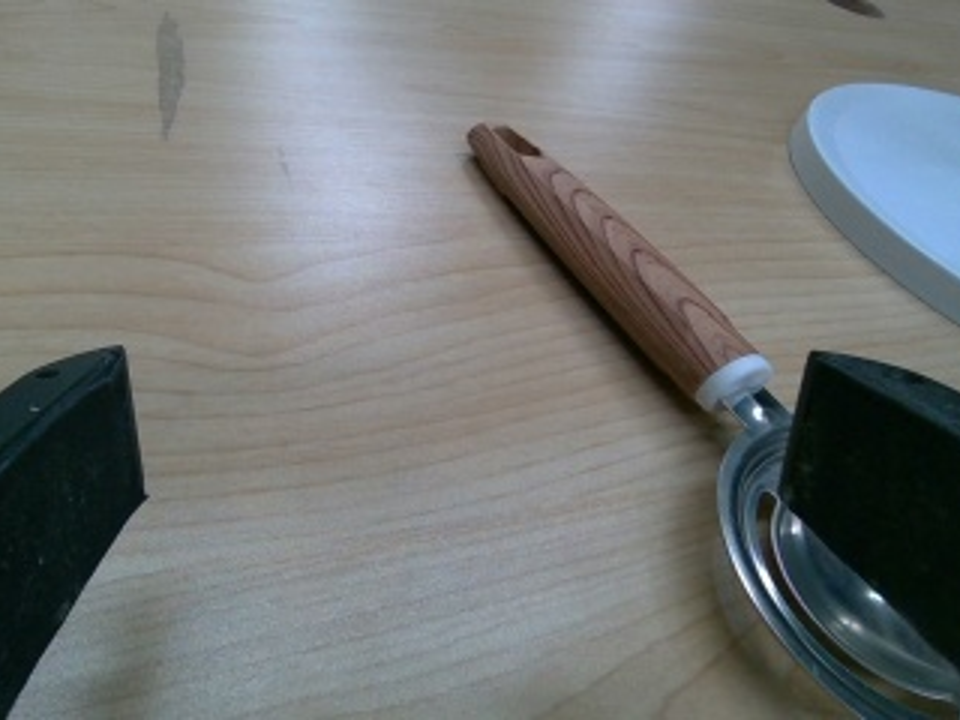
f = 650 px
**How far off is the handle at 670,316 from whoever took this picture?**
16.0 centimeters

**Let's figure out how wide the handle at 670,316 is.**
1.9 centimeters

